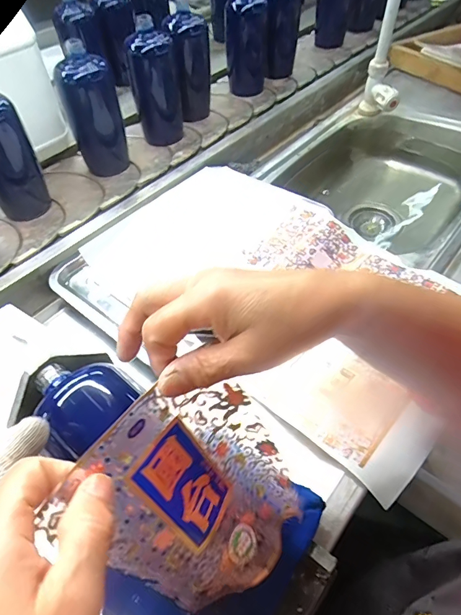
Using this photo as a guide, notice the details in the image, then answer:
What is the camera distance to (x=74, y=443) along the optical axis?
275 millimetres

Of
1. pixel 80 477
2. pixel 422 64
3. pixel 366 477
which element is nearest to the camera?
pixel 80 477

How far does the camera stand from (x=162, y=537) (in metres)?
0.222

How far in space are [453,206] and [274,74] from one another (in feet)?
1.667

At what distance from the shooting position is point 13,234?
0.607m

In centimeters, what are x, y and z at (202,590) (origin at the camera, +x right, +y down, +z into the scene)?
(-1.7, 16.9, 24.2)

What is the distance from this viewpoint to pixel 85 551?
16.7cm

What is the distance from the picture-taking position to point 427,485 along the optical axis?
742mm

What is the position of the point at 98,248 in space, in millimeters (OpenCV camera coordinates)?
(-187, -83, 574)

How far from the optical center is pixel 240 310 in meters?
0.214

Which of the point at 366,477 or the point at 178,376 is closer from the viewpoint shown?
the point at 178,376

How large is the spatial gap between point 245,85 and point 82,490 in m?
0.904

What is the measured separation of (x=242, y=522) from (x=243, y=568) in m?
0.026

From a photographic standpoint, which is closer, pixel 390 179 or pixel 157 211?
pixel 157 211

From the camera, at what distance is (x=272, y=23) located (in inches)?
32.85

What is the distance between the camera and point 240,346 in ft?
0.715

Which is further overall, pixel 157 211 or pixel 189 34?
pixel 189 34

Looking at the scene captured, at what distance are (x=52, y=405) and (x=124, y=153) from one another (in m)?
0.526

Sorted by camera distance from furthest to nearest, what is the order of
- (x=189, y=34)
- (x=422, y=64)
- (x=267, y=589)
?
1. (x=422, y=64)
2. (x=189, y=34)
3. (x=267, y=589)

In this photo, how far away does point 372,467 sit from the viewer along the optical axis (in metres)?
0.358

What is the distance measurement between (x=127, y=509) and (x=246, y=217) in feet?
1.564

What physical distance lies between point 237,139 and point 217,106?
19.0cm

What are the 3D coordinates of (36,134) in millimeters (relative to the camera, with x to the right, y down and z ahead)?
(-329, -294, 686)
